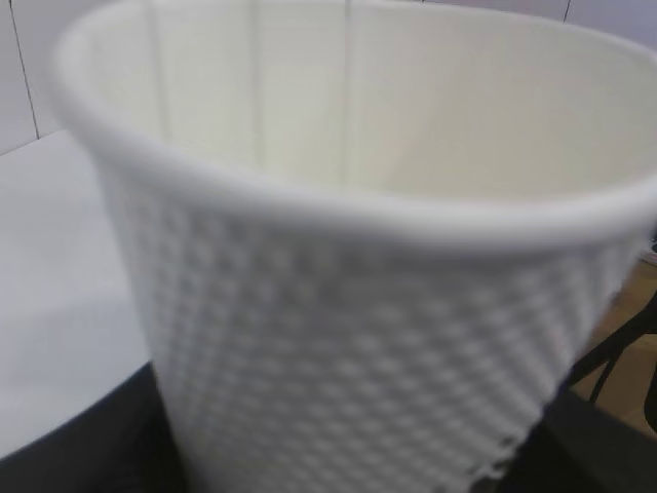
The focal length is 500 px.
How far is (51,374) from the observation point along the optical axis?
12.19 inches

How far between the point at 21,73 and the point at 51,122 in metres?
0.064

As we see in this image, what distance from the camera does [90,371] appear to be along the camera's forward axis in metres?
0.314

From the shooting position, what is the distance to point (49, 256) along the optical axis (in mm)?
413

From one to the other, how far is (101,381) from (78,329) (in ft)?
0.181

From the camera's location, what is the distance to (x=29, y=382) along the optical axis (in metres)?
0.303

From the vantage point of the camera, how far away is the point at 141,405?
7.5cm

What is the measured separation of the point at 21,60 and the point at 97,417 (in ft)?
1.791

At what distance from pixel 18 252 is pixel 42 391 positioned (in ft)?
0.531

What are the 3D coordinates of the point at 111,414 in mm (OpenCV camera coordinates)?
(-31, 26, 72)

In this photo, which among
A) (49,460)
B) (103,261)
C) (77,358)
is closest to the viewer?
(49,460)

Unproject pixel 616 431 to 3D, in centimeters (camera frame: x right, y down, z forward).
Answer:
(3.9, 2.8, 7.0)

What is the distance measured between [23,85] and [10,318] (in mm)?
281

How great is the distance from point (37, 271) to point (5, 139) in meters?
0.202

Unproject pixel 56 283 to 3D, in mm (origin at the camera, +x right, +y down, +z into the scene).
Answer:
(-205, 41, 384)

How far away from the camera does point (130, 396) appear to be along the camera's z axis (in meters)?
0.076

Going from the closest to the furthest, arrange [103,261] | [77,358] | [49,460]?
1. [49,460]
2. [77,358]
3. [103,261]

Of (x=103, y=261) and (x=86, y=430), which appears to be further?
(x=103, y=261)

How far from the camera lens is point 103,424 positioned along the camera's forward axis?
7.0 centimetres

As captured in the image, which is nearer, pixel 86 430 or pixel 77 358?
pixel 86 430

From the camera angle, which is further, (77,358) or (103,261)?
(103,261)

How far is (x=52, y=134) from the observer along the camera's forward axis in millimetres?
620

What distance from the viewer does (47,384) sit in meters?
0.303
